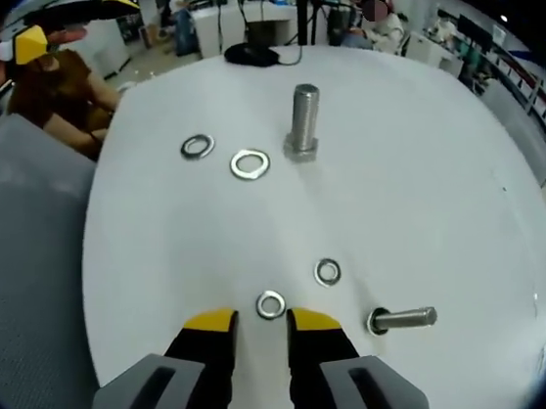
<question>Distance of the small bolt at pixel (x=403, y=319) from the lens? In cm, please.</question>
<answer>7.7 centimeters</answer>
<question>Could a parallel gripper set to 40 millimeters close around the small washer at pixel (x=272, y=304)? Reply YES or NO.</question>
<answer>YES</answer>
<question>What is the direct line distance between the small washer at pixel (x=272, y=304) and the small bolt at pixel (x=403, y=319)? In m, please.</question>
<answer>0.082 meters</answer>
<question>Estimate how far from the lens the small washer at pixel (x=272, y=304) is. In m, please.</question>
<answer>0.126 meters</answer>
